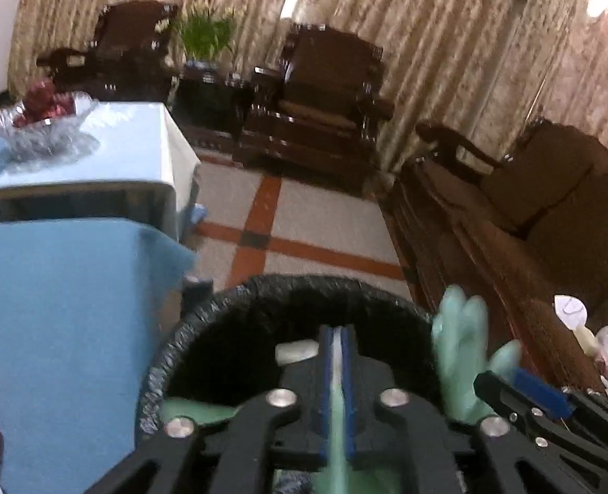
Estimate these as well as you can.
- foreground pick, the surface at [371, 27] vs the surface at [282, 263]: The surface at [282, 263].
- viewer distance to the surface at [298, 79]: 2.1 metres.
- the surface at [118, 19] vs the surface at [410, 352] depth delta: 1.5 metres.
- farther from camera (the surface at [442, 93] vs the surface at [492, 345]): The surface at [442, 93].
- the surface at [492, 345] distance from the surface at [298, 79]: 2.1 metres.
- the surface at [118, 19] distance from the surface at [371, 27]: 2.0 metres.
